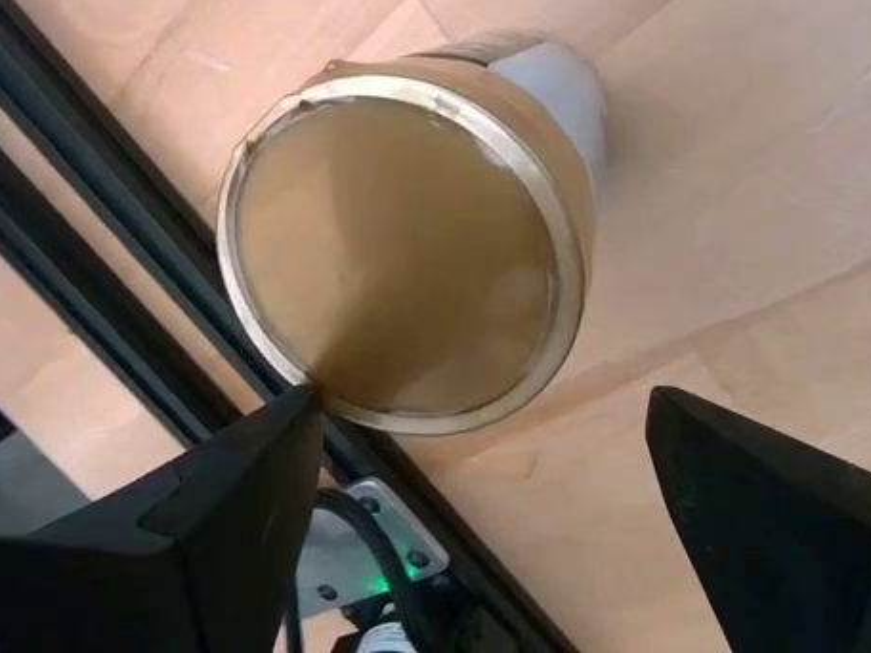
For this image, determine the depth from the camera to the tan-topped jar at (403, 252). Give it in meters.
0.091 metres

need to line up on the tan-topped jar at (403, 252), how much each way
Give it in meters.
left: 0.014 metres, up: 0.033 metres

